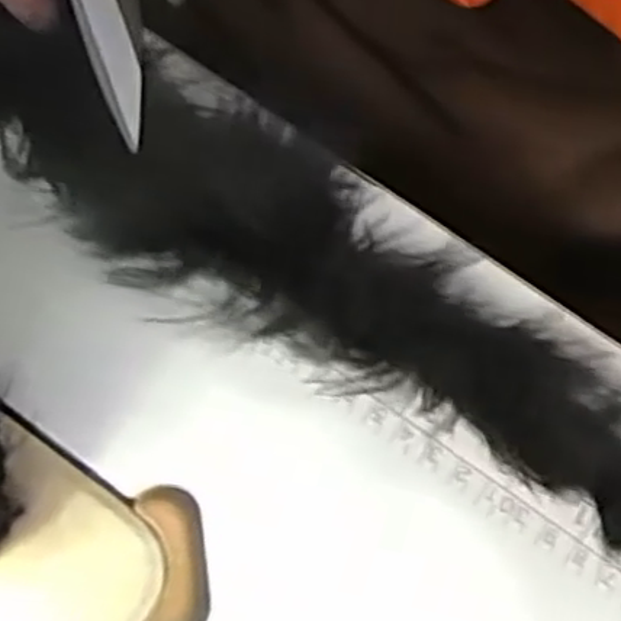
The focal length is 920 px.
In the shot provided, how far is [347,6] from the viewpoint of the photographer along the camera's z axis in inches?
16.53

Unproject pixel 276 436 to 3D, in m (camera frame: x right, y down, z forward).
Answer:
(-0.008, 0.036, 0.271)

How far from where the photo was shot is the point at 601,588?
0.24m

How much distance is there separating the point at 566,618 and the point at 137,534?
12.3 centimetres

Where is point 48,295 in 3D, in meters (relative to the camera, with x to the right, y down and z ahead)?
(-0.075, -0.005, 0.291)

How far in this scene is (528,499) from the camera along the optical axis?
0.25m

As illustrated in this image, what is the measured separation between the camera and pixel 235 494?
0.882 ft

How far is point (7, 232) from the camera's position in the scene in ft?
0.97

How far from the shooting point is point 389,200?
0.916 feet

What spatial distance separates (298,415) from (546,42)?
250 mm

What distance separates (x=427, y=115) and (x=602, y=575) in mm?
234

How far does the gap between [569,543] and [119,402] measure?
0.442ft

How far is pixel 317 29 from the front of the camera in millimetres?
408

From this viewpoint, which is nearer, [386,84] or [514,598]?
[514,598]

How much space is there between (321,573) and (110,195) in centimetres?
12.6

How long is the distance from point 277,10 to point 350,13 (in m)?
0.04

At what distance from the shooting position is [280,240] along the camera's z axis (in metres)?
0.27

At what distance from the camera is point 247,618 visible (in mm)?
263

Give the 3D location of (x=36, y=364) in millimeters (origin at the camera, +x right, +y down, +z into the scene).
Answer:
(-77, 16, 286)

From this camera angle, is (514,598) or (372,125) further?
(372,125)
